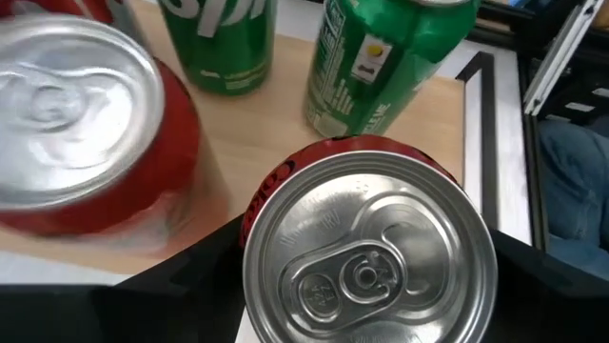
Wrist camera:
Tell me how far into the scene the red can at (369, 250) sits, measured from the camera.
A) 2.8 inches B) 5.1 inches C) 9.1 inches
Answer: A
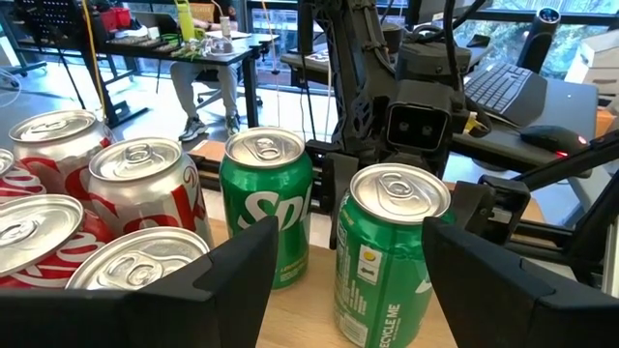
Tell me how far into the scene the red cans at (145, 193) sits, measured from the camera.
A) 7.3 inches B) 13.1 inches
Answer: A
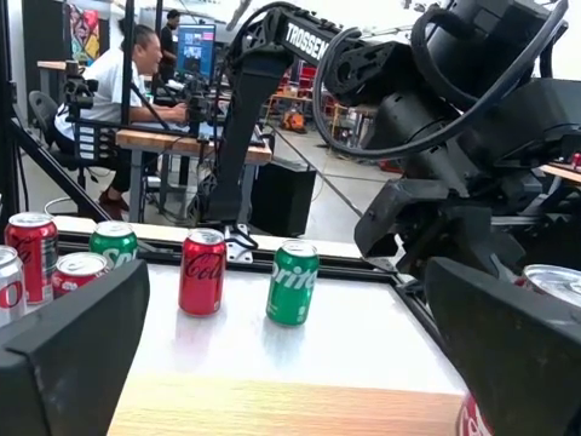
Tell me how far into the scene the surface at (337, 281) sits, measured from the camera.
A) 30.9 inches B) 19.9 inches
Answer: A
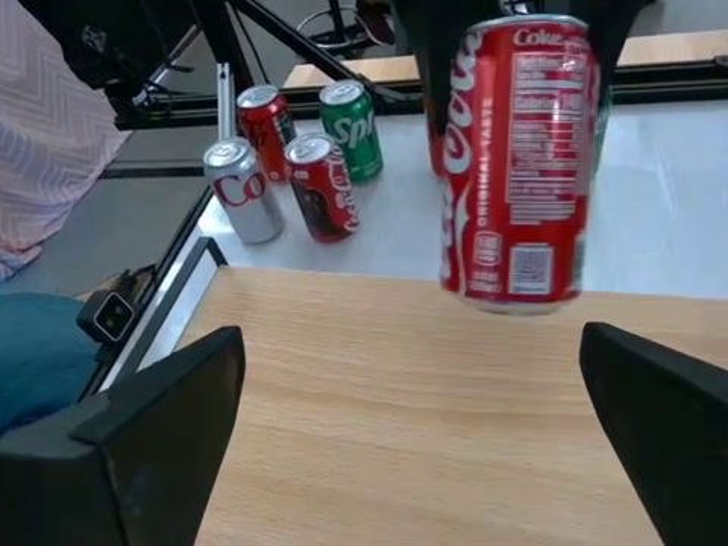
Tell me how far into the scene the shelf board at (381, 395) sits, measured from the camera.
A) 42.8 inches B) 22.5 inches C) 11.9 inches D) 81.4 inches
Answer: C
